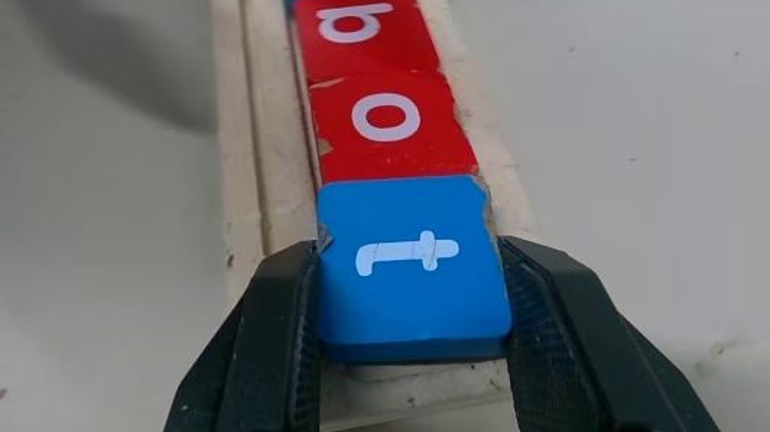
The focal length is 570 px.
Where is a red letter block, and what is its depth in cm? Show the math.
Position in the image: (390, 126)
Edges: (317, 132), (456, 122)
Size in the image = sqrt((456 - 317)**2 + (132 - 122)**2) = 139 px
Real size ~ 2.7 cm
Distance = focal length * real size / size in the image = 570 * 2.7 / 139 = 11.1 cm
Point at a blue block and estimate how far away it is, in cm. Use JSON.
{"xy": [412, 289], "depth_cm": 8.6}
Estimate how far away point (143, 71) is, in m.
0.134
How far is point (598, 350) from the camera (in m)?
0.065
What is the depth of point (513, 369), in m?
0.085
